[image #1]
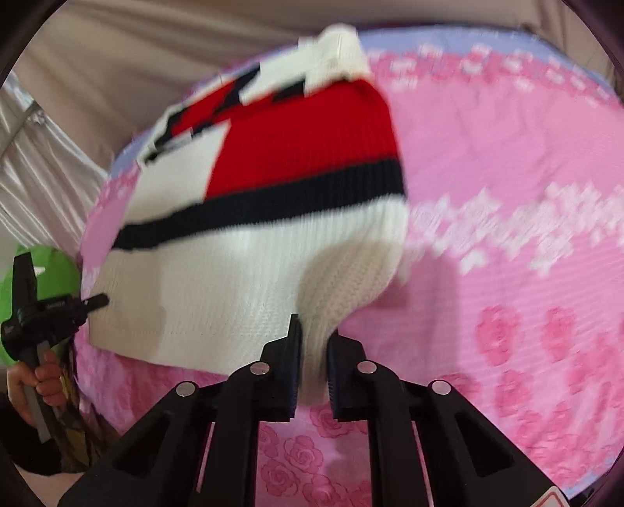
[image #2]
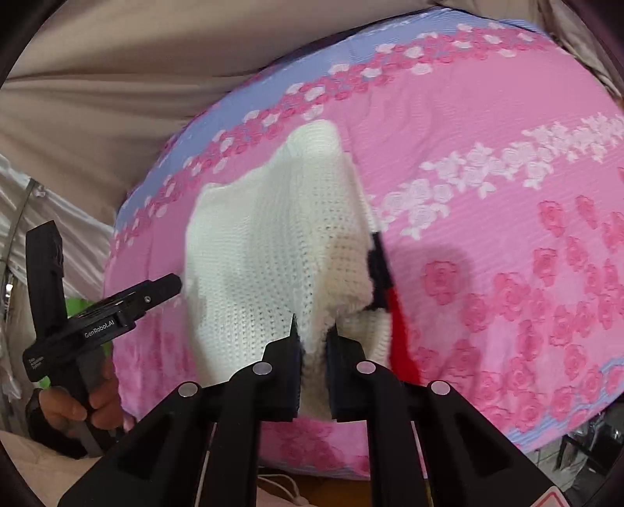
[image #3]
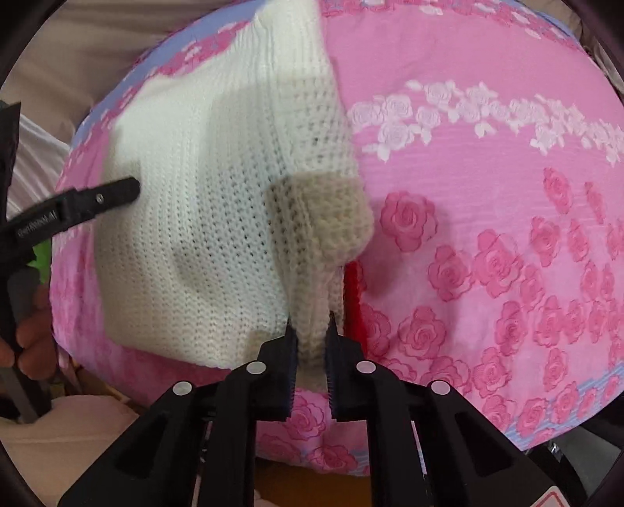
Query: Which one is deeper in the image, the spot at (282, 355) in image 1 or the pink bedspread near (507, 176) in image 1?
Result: The pink bedspread near (507, 176) in image 1
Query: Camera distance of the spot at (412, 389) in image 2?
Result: 7.2 cm
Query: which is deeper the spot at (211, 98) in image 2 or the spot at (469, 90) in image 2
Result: The spot at (211, 98) in image 2
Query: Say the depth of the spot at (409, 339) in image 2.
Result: 18.6 cm
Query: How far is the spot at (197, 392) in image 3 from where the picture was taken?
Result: 6.7 cm
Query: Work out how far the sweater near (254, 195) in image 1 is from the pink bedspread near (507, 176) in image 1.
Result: 22.9 cm
